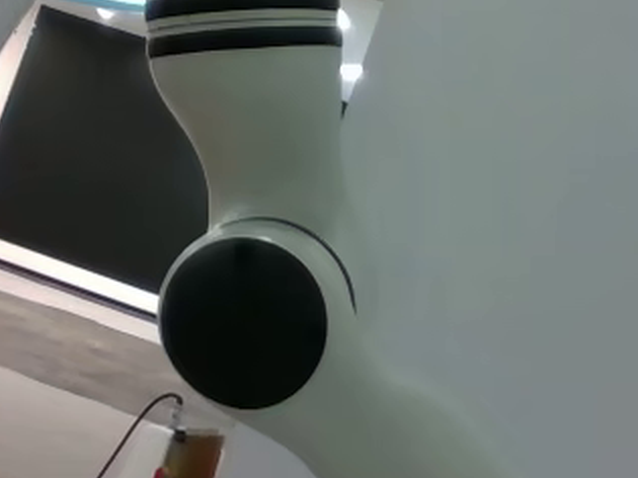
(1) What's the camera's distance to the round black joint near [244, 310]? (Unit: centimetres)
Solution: approx. 36.3 centimetres
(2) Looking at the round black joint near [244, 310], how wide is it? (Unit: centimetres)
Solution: approx. 5.1 centimetres
